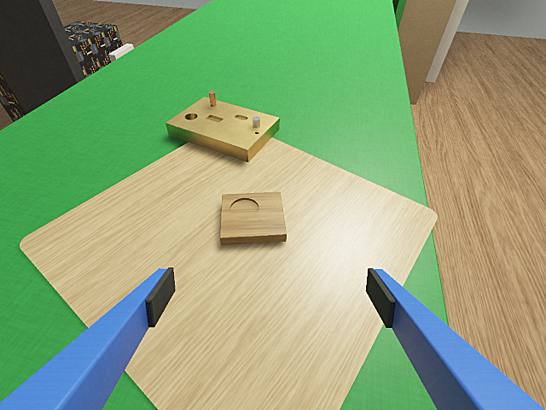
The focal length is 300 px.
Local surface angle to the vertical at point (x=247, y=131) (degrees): 90
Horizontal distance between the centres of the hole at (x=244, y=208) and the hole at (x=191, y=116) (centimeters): 19.2
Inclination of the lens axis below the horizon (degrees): 46
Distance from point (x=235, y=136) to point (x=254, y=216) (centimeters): 13.8
